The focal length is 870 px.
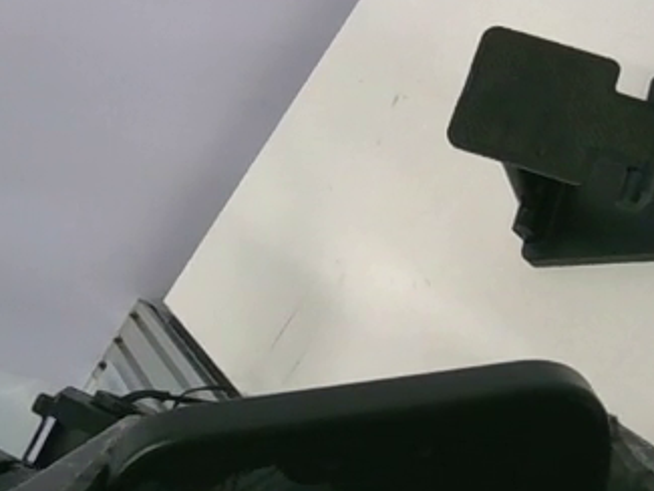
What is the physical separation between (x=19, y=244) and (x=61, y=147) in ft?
0.323

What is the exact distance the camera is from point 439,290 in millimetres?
546

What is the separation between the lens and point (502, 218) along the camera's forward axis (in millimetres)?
536

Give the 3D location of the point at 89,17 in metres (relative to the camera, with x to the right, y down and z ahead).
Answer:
(-0.205, -0.197, 0.794)

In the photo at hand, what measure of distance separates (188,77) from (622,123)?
0.524 meters

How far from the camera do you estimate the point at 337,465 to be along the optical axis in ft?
0.377

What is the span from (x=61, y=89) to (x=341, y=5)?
0.279 meters

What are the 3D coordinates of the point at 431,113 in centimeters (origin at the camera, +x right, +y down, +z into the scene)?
(7.9, -9.7, 65.6)

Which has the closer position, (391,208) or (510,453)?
(510,453)

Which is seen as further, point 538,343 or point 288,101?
point 288,101

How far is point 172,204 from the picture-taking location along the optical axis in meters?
0.870

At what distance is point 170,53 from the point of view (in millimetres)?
829

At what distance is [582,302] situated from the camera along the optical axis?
454 mm

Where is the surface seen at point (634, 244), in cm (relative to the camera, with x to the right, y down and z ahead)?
(15.8, 0.0, 43.8)

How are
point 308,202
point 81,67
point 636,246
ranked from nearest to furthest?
point 636,246 < point 308,202 < point 81,67

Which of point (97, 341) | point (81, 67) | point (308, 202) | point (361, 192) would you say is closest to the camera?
point (361, 192)

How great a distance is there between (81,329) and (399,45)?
41.4 centimetres

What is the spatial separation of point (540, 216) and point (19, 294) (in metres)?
0.547

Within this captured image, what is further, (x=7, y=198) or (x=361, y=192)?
(x=7, y=198)

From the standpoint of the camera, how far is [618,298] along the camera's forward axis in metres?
0.437

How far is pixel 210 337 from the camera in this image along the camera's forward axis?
0.743 m

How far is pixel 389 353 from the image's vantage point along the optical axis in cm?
55.0
